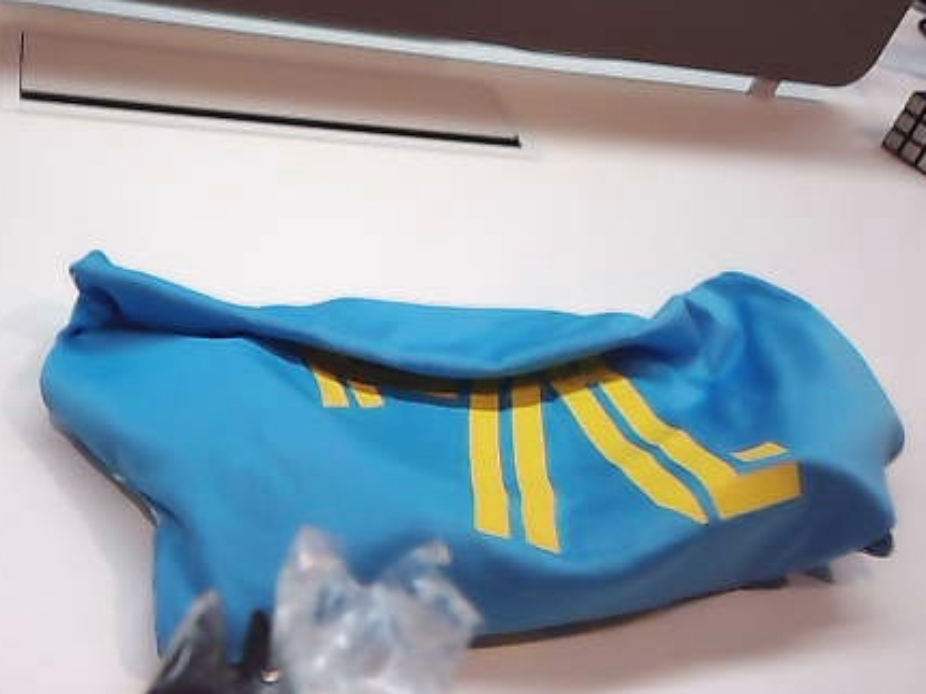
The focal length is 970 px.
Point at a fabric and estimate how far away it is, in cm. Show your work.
Pixel: (606, 466)
Edges: (86, 447), (883, 474)
Span in the image = √((883 - 86)² + (474 - 447)²) = 797 px
Real span ≈ 35.8 cm
Distance from the camera = focal length · real span / span in the image = 970 · 35.8 / 797 = 43.6 cm
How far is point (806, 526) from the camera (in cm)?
43.6
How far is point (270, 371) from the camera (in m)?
0.439
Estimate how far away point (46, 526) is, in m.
0.397
